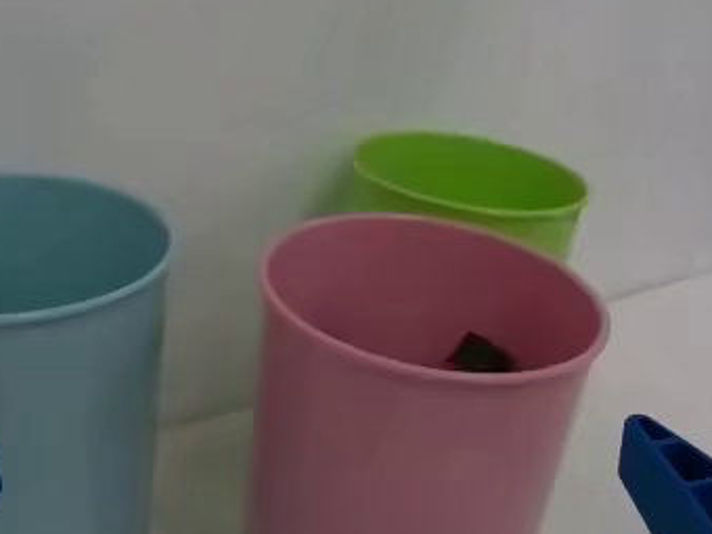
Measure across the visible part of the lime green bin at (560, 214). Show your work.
Real size ≈ 16.3 cm
Edge pixels: (355, 159), (581, 212)
Size in the image = sqrt((581 - 355)^2 + (212 - 159)^2) = 232 px
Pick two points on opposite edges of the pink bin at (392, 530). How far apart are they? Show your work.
Real size ≈ 13.9 cm
Edge pixels: (256, 431), (536, 525)
Size in the image = sqrt((536 - 256)^2 + (525 - 431)^2) = 295 px
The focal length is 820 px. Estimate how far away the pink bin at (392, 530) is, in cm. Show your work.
Depth = focal length * real size / size in the image = 820 * 13.9 / 295 = 38.6 cm
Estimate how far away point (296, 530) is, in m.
0.38
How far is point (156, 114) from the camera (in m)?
0.52
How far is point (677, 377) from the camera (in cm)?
77.1
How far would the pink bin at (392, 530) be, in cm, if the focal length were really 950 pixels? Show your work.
Depth = focal length * real size / size in the image = 950 * 13.9 / 295 = 44.8 cm
